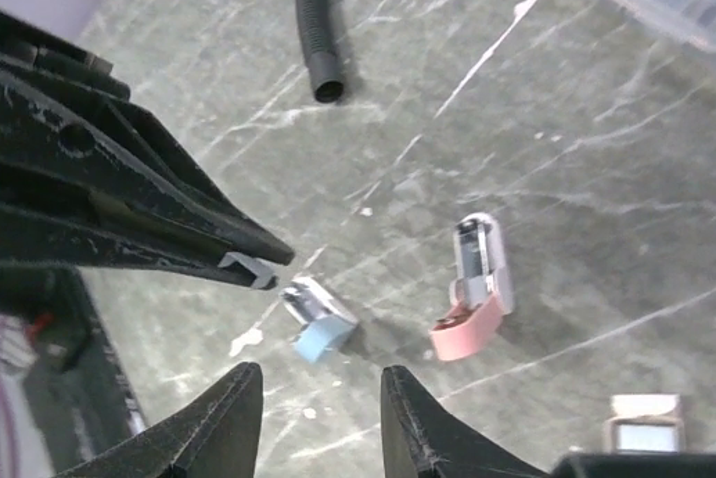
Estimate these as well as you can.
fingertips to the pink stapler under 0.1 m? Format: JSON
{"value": false}
